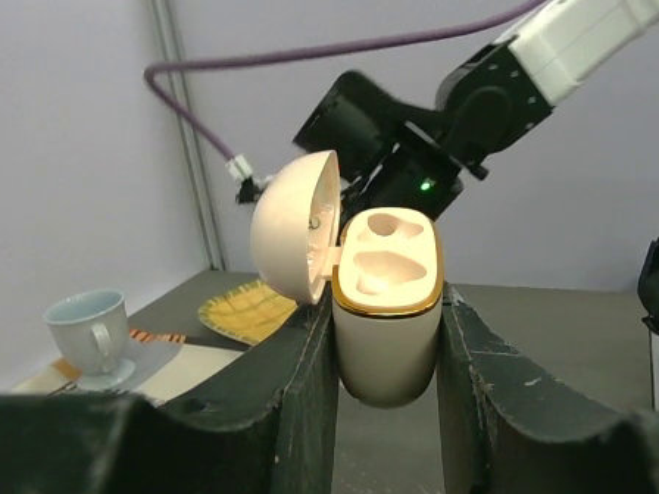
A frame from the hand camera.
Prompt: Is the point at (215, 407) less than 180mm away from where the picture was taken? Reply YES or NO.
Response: YES

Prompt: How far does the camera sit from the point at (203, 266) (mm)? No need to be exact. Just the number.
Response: 1075

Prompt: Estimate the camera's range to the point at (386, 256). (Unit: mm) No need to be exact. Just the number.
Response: 124

